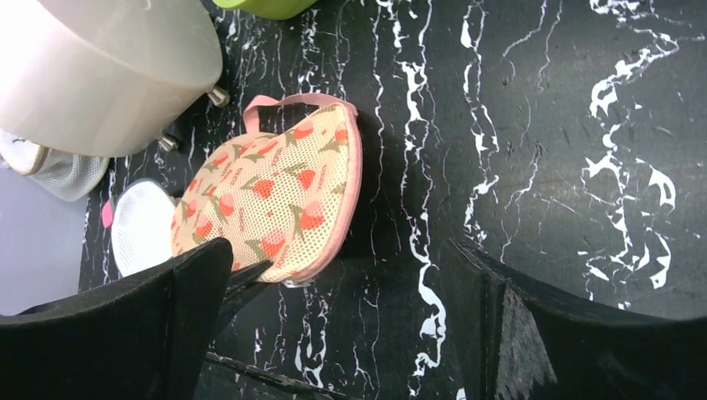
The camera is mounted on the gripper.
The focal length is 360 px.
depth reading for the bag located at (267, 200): 30 cm.
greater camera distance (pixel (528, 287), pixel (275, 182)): Pixel (275, 182).
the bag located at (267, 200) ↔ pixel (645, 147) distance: 28 cm.
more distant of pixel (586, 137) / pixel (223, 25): Pixel (223, 25).
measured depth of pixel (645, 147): 24 cm.
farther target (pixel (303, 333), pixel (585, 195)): Pixel (303, 333).
